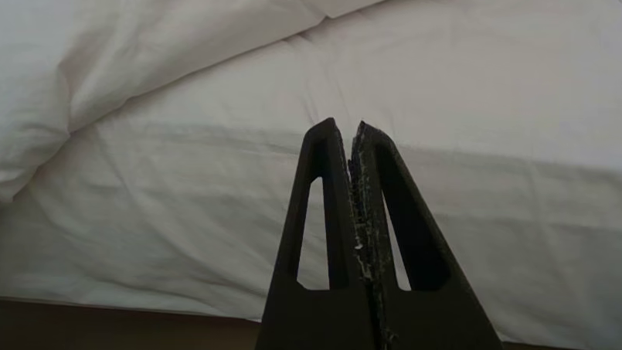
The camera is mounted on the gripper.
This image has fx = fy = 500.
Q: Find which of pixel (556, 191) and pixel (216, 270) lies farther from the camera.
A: pixel (216, 270)
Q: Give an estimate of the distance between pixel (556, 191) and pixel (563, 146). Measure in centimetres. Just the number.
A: 3.8
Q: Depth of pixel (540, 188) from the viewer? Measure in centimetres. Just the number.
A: 40.4
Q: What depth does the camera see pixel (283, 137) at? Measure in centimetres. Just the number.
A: 41.9
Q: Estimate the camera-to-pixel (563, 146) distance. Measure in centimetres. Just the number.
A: 40.1
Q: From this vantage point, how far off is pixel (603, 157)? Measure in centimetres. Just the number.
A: 39.4
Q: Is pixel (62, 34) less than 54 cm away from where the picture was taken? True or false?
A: true
